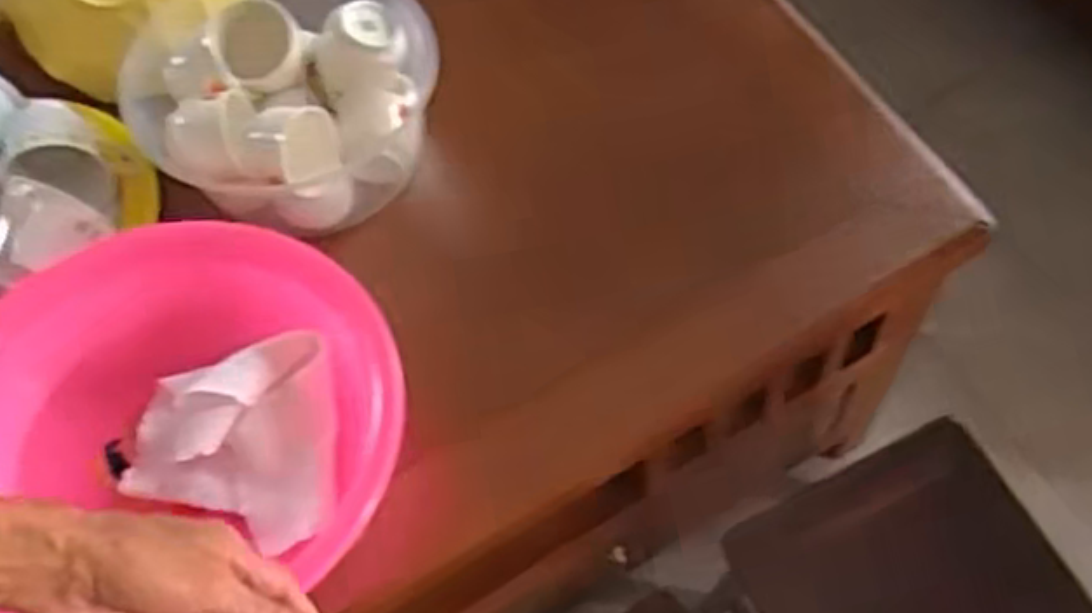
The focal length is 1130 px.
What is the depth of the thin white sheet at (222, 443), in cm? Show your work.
Edges: (108, 453), (334, 453)
Actual size ≈ 16.0 cm
Size in pixels = 334 - 108 = 226 px
Depth = focal length × actual size / size in pixels = 1130 × 16.0 / 226 = 80.0 cm
